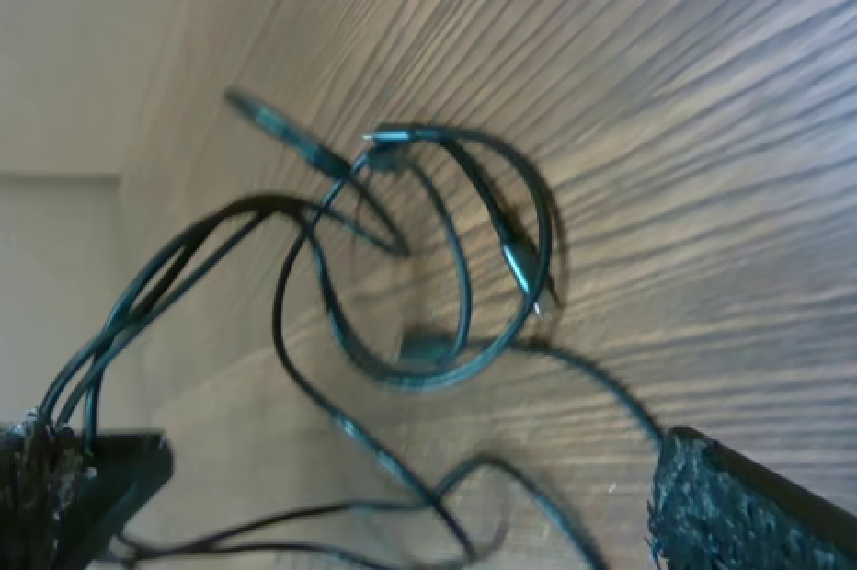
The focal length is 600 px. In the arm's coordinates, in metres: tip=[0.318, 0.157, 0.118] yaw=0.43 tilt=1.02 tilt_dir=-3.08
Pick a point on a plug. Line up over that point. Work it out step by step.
Plug: at (517, 250)
Going straight down, the gripper lands at: (756, 333)
Error right in the image ≈ -0.088 m
Error up in the image ≈ 0.012 m
Image right, in the arm's axes = (cos(yaw), sin(yaw)) = (cos(0.43), sin(0.43)) = (0.909, 0.417)
Image up, in the arm's axes = (-sin(yaw), cos(yaw)) = (-0.417, 0.909)
Move = error right × image right + error up × image up = -0.088 × (0.909, 0.417) + 0.012 × (-0.417, 0.909) = (-0.085, -0.026) m
New position = tip + move = (0.318, 0.157) + (-0.085, -0.026) = (0.233, 0.131) m
Distance to move = √((-0.085)² + (-0.026)²) = 0.089 m
Lined up before moving (within 0.02 m)? 0.089 ≥ 0.02, so no
